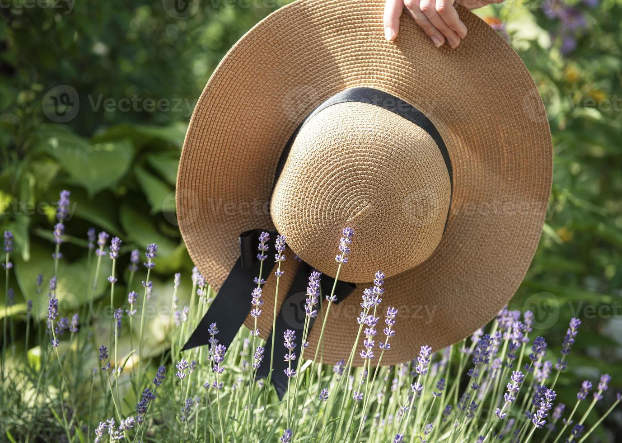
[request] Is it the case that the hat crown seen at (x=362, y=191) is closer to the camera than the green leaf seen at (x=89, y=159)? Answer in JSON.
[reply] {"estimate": true}
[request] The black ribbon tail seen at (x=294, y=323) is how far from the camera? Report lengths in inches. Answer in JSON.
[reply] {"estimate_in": 36.5}
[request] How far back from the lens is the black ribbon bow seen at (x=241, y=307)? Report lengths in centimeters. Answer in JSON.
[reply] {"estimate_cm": 91.0}
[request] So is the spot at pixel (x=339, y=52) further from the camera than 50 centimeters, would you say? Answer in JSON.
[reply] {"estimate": true}
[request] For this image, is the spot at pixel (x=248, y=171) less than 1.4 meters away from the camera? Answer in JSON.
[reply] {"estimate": true}
